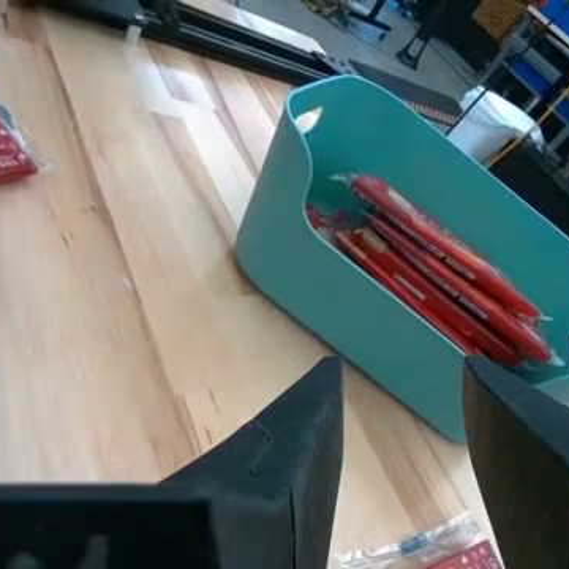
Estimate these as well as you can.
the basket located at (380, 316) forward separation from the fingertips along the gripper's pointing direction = 19.5 cm.
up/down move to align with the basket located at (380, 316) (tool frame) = Down: 7.3 cm.
